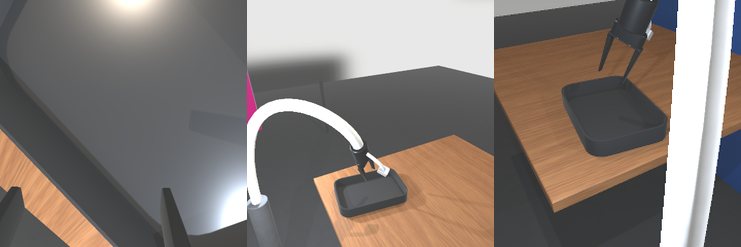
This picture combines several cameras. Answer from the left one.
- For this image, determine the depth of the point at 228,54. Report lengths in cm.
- About 17.9 centimeters.
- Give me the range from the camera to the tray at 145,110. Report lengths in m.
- About 0.222 meters.
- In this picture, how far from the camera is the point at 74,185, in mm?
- About 253 millimeters.
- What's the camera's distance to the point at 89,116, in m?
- About 0.249 meters.
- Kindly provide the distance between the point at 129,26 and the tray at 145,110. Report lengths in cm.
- About 6.6 centimeters.
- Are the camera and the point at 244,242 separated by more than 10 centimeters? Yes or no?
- Yes.
